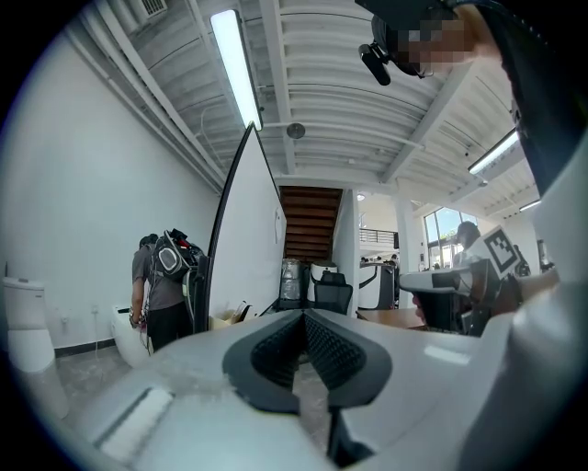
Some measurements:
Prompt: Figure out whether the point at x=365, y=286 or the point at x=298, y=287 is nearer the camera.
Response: The point at x=365, y=286 is nearer.

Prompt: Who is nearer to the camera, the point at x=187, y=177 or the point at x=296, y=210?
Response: The point at x=187, y=177 is nearer.

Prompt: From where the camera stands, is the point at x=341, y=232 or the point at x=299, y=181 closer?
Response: The point at x=299, y=181, I think.

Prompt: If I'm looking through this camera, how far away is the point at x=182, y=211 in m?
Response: Its depth is about 1.9 metres.

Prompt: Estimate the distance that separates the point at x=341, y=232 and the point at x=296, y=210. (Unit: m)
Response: 1.1 metres

